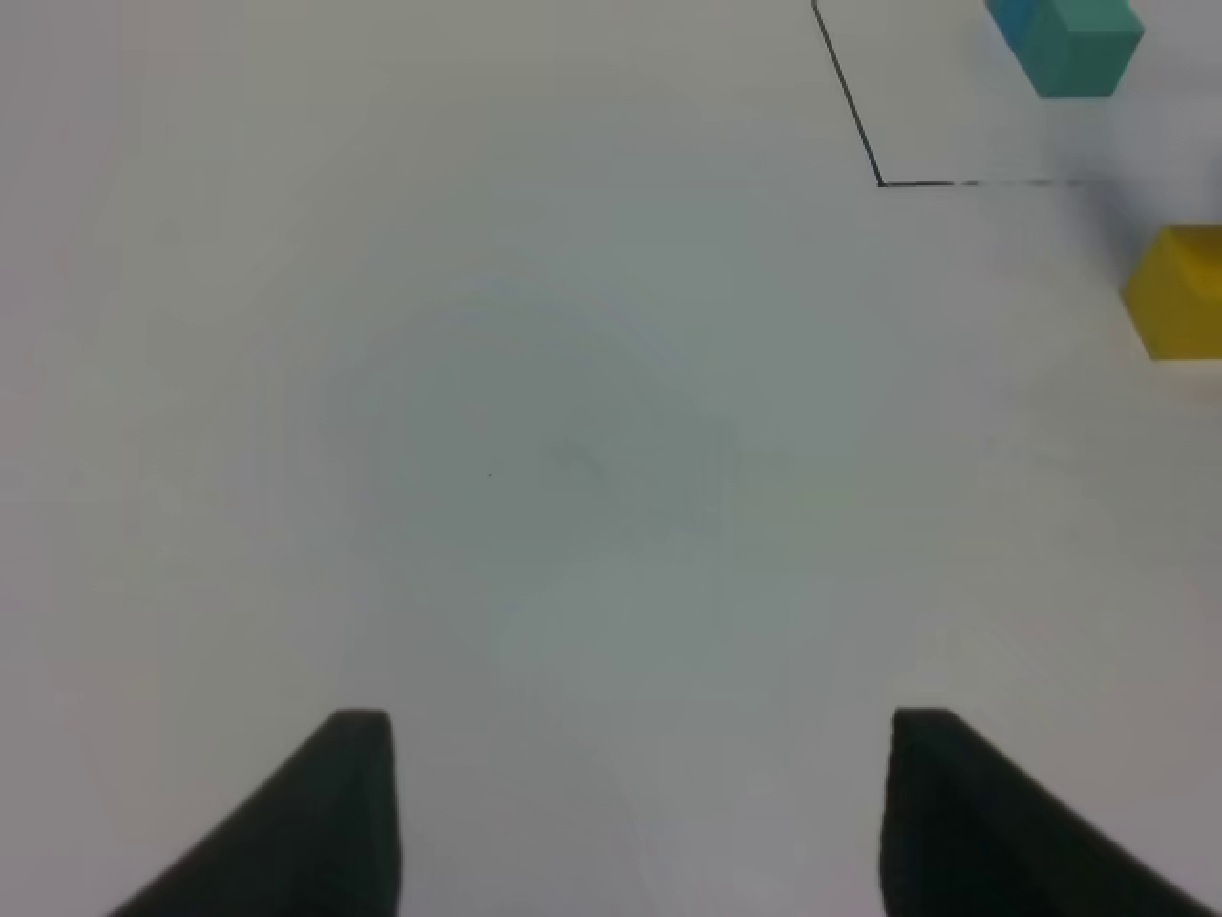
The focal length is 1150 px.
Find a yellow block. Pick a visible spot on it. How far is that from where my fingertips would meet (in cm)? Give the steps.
Where the fingertips would meet: at (653, 748), depth ≈ 12.4 cm
Yellow block: at (1173, 291), depth ≈ 47.1 cm
Forward = object depth - fingertip depth = 47.1 - 12.4 = 34.7 cm
Right of the fingertips ≈ 21.9 cm
Down from the fingertips ≈ -10.0 cm
Straight-line distance = √(forward² + right² + down²) = √(34.7² + 21.9² + (-10.0)²) = 42.2 cm
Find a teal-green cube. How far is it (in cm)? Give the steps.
Position in the image: (1079, 46)
Edge pixels: (1020, 48), (1135, 48)
Span in the image = 1135 - 1020 = 115 px
Real span ≈ 5.6 cm
Depth = focal length × real span / span in the image = 1150 × 5.6 / 115 = 56.0 cm
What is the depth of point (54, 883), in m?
0.325
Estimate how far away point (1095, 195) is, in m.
0.547
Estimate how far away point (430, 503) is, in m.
0.416
